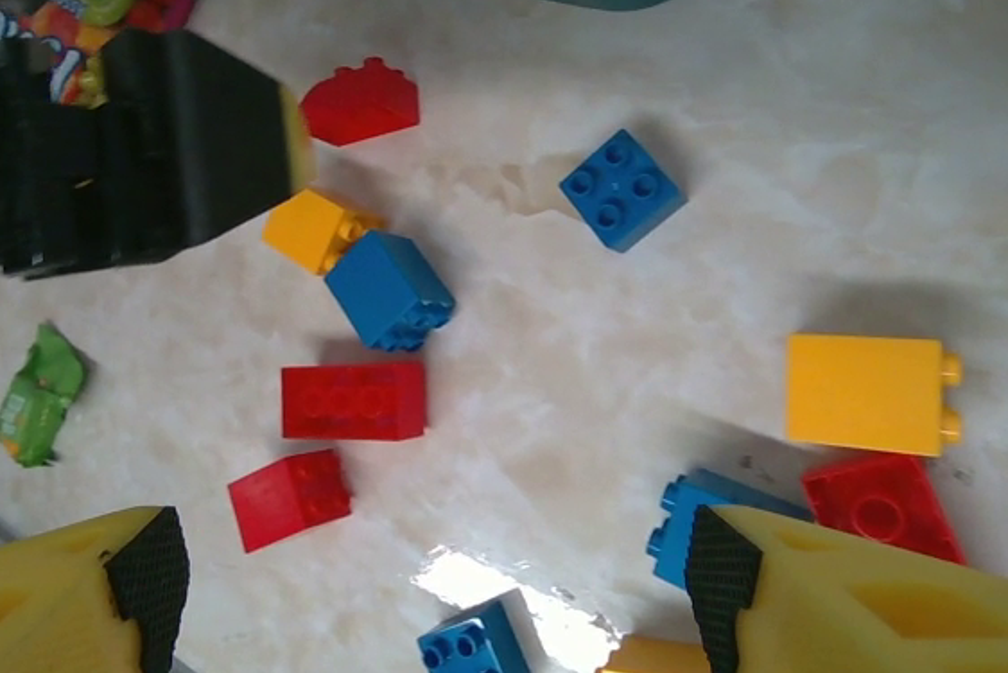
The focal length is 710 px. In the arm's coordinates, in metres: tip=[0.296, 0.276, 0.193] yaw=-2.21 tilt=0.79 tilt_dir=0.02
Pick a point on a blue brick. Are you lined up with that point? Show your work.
Blue brick: pixel (698, 490)
Where the gripper would land, going straight down: (707, 437)
Error right in the picture ≈ 0.002 m
Error up in the picture ≈ -0.013 m
Picture right, in the arm's axes = (cos(yaw), sin(yaw)) = (cos(-2.21), sin(-2.21)) = (-0.597, -0.803)
Picture up, in the arm's axes = (-sin(yaw), cos(yaw)) = (0.803, -0.597)
Move = error right * picture right + error up * picture up = 0.002 * (-0.597, -0.803) + (-0.013) * (0.803, -0.597) = (-0.012, 0.006) m
New position = tip + move = (0.296, 0.276) + (-0.012, 0.006) = (0.284, 0.282) m
Length of the move = sqrt((-0.012)^2 + 0.006^2) = 0.013 m
Lined up (within 0.02 m)? 0.013 < 0.02, so yes
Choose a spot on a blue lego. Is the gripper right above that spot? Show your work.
Blue lego: pixel (619, 191)
Where the gripper would land, going straight down: (707, 437)
Error right in the picture ≈ -0.021 m
Error up in the picture ≈ 0.087 m
Picture right, in the arm's axes = (cos(yaw), sin(yaw)) = (cos(-2.21), sin(-2.21)) = (-0.597, -0.803)
Picture up, in the arm's axes = (-sin(yaw), cos(yaw)) = (0.803, -0.597)
Move = error right * picture right + error up * picture up = -0.021 * (-0.597, -0.803) + 0.087 * (0.803, -0.597) = (0.082, -0.035) m
New position = tip + move = (0.296, 0.276) + (0.082, -0.035) = (0.378, 0.241) m
Length of the move = sqrt(0.082^2 + (-0.035)^2) = 0.089 m
Lined up (within 0.02 m)? 0.089 >= 0.02, so no
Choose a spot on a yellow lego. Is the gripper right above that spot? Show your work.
Yellow lego: pixel (861, 392)
Where the gripper would land, going straight down: (707, 437)
Error right in the picture ≈ 0.048 m
Error up in the picture ≈ 0.017 m
Picture right, in the arm's axes = (cos(yaw), sin(yaw)) = (cos(-2.21), sin(-2.21)) = (-0.597, -0.803)
Picture up, in the arm's axes = (-sin(yaw), cos(yaw)) = (0.803, -0.597)
Move = error right * picture right + error up * picture up = 0.048 * (-0.597, -0.803) + 0.017 * (0.803, -0.597) = (-0.015, -0.049) m
New position = tip + move = (0.296, 0.276) + (-0.015, -0.049) = (0.281, 0.227) m
Length of the move = sqrt((-0.015)^2 + (-0.049)^2) = 0.051 m
Lined up (within 0.02 m)? 0.051 >= 0.02, so no
